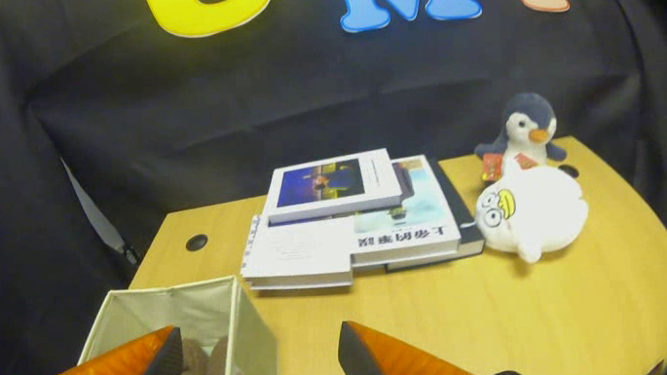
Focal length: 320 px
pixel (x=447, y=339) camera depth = 36.9 centimeters
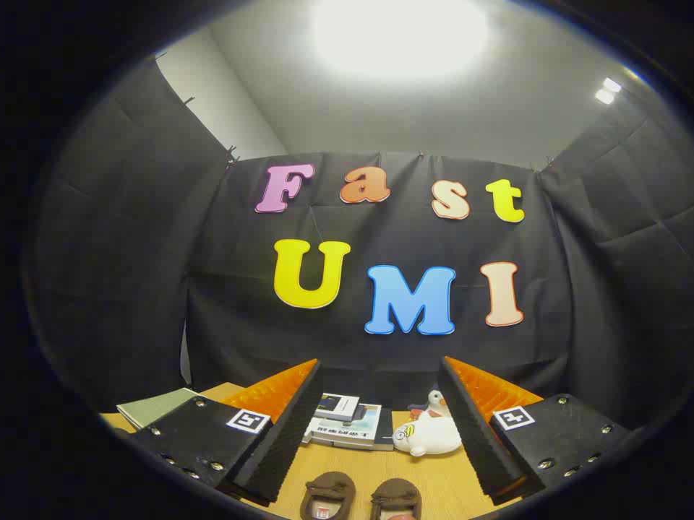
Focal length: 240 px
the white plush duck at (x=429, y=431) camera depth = 39.9 centimeters
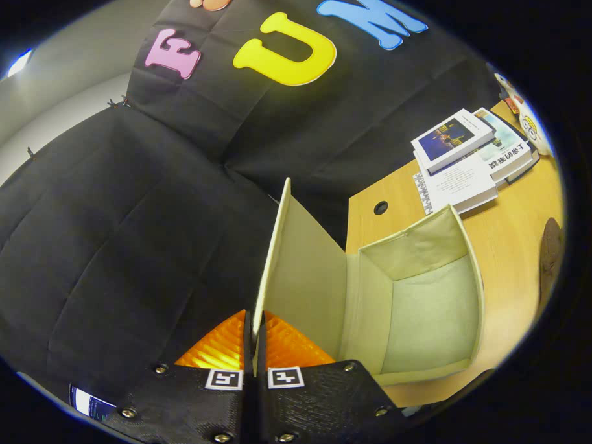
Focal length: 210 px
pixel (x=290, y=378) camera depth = 6.1 centimeters
